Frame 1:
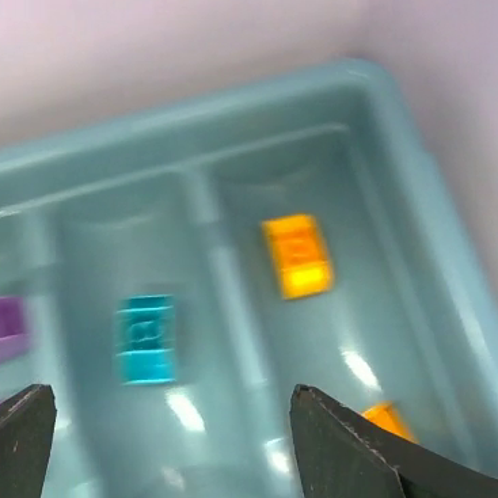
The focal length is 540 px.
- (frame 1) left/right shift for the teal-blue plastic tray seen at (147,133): 0.017 m to the left
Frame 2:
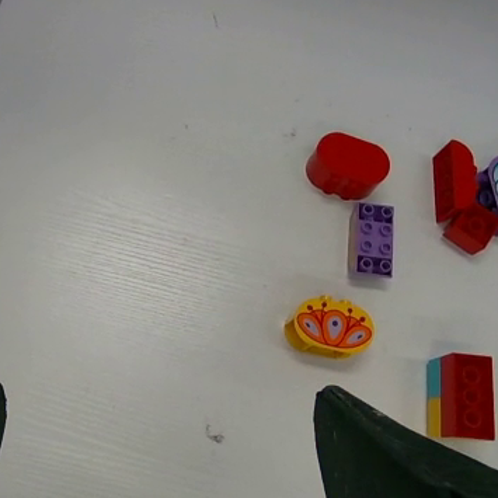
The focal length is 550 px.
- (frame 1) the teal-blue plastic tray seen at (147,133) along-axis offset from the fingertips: 0.249 m
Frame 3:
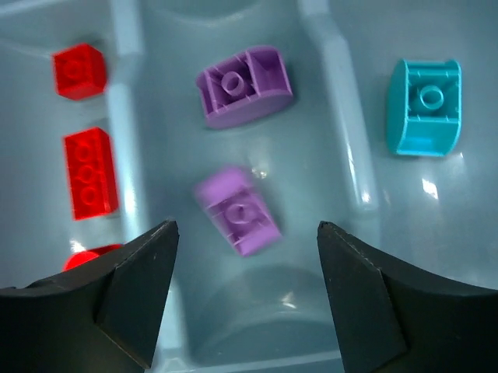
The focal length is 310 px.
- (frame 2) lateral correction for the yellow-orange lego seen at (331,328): right
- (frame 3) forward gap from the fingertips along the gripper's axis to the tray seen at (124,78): 0.077 m
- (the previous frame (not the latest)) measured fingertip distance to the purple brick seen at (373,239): 0.354 m
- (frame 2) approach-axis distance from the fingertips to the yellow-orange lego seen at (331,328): 0.186 m
